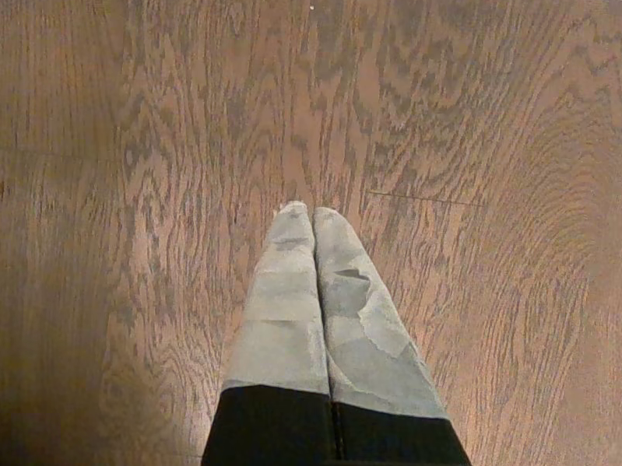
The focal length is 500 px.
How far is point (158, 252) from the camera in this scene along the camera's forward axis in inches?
20.31

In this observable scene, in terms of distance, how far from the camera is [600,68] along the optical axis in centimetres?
54.6

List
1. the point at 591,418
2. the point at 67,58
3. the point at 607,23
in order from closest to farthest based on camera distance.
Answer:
the point at 67,58 < the point at 607,23 < the point at 591,418

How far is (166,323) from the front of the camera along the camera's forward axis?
527 millimetres

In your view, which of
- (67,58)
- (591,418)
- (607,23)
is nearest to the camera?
(67,58)

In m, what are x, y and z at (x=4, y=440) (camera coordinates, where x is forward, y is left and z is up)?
(0.522, 0.345, -0.234)

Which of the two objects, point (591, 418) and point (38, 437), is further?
point (591, 418)

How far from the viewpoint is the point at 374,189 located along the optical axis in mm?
534

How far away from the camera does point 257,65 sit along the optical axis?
0.502 m

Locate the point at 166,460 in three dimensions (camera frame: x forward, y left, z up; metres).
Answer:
(0.548, 0.165, -0.260)

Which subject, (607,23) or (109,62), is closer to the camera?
(109,62)

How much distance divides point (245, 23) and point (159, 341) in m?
0.341

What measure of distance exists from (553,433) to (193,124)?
542 millimetres

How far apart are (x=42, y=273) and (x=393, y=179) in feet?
1.258

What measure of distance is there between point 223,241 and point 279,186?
82 mm

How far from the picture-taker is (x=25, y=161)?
1.597 feet

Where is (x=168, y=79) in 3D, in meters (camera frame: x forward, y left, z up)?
(0.494, 0.143, 0.153)

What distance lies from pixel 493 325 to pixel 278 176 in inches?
11.55

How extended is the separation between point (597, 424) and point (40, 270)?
66.0cm

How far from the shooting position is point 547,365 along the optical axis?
1.946ft

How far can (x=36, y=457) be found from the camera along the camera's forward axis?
529mm

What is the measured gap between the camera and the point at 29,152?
0.486 metres

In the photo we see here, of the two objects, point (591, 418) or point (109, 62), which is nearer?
point (109, 62)
